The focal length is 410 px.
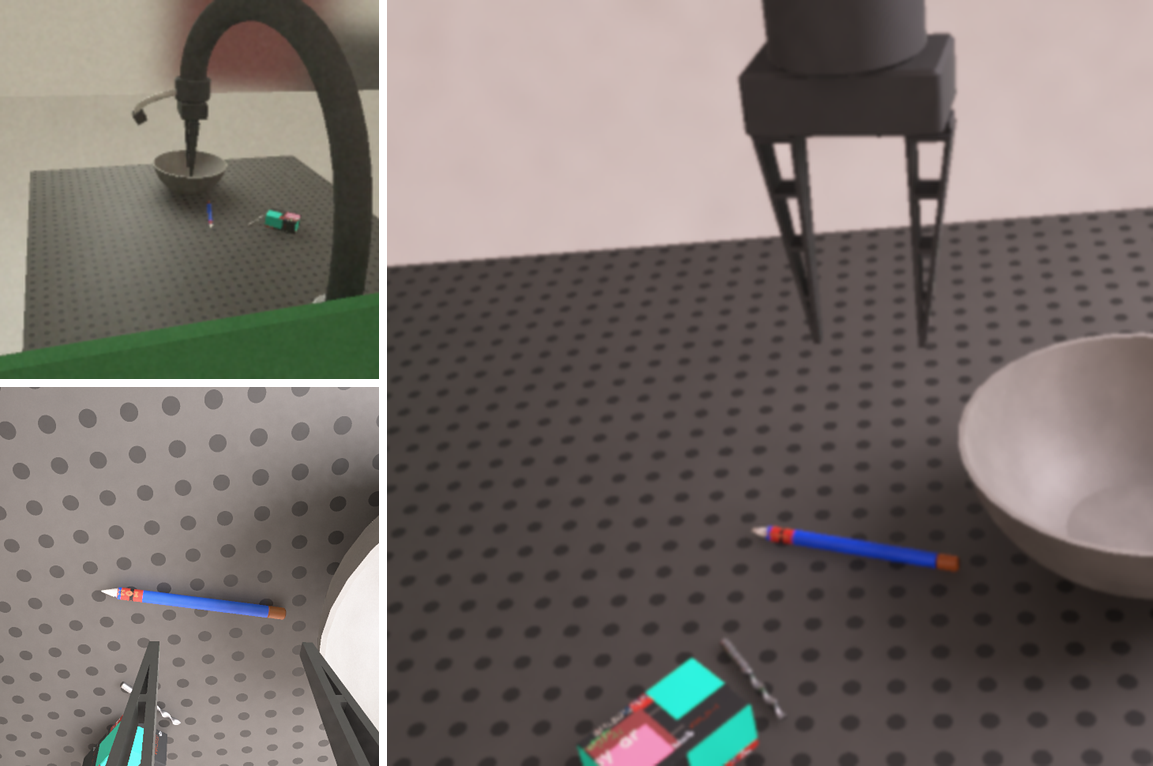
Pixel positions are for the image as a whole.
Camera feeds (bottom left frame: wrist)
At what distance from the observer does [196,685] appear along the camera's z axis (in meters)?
0.31

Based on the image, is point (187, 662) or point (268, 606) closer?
point (268, 606)

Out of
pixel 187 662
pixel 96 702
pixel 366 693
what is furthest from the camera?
pixel 96 702

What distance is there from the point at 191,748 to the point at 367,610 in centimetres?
19.1

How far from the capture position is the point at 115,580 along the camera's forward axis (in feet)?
0.86

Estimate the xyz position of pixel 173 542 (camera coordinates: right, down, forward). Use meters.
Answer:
(-0.010, -0.021, 0.249)

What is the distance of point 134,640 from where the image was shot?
0.29 meters

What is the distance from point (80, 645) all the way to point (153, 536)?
0.339ft

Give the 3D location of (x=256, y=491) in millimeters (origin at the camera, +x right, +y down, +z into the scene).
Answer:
(38, -48, 232)

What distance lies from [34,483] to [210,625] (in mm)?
144

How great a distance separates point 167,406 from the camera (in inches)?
8.20

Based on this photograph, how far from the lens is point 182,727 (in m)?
0.34

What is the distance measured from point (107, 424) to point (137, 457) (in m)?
0.02

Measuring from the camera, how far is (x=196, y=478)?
0.23m

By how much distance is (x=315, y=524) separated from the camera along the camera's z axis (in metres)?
0.24

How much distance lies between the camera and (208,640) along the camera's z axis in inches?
11.41

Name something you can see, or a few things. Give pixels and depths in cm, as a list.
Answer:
- box [106, 741]: 32.9 cm
- pen [196, 603]: 26.4 cm
